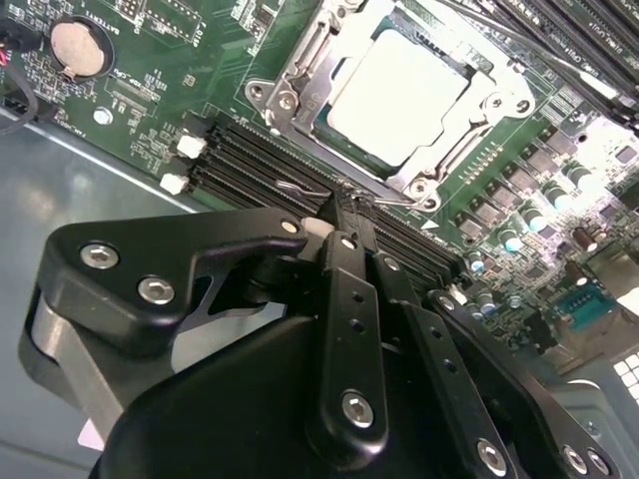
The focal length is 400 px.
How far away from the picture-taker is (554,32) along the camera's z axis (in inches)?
5.65

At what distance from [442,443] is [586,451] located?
0.126 feet

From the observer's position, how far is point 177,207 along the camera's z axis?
18.8 centimetres

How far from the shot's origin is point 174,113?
17.0 centimetres

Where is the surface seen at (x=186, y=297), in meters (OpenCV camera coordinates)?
(-0.024, 0.011, 0.072)

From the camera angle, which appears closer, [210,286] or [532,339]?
[210,286]

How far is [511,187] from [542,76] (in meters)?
0.048

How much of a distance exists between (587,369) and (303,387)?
0.199m

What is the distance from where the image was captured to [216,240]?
0.090 metres

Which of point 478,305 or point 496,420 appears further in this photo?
point 478,305

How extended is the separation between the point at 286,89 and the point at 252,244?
8.5 cm

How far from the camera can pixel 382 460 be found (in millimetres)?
63

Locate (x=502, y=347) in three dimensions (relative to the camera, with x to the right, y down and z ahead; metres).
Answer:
(0.051, 0.030, 0.107)

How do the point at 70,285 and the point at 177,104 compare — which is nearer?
the point at 70,285

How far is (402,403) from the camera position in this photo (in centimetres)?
7.7

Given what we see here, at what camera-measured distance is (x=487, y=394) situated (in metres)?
0.097

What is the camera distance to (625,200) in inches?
7.13

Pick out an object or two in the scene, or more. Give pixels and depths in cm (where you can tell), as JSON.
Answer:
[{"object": "thin wire locking lever", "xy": [300, 189]}, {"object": "coin battery", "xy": [79, 47], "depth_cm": 15.0}, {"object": "silver cpu cover", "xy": [300, 69], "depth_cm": 15.1}]
